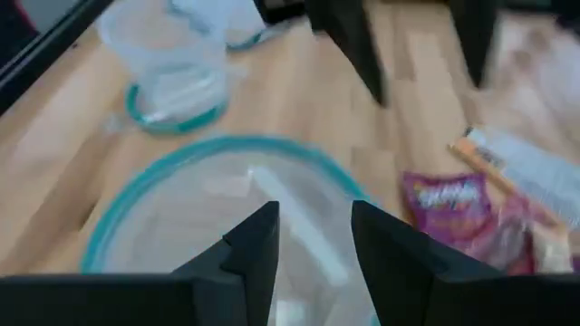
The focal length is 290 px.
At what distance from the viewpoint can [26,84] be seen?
327 mm

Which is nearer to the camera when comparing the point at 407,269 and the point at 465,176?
the point at 407,269

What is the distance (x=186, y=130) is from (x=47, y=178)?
0.424 feet

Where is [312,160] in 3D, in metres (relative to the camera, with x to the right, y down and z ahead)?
(0.020, -0.004, 0.286)

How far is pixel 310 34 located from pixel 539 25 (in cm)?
39.9

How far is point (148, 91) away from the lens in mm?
326

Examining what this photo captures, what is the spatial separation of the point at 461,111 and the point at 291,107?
0.21m

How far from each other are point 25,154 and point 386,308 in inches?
13.60

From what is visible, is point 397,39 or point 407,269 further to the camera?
point 397,39

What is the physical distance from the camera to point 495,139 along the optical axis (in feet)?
1.07

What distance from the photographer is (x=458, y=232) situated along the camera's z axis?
0.844ft

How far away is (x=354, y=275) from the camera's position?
0.770ft

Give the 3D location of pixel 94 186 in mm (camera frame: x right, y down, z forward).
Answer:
(-179, 20, 264)

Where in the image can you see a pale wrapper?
(290, 210)

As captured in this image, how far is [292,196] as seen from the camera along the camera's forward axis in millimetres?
270

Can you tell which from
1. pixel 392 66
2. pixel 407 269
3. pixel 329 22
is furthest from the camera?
pixel 392 66

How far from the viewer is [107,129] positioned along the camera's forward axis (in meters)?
0.30

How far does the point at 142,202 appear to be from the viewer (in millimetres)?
258
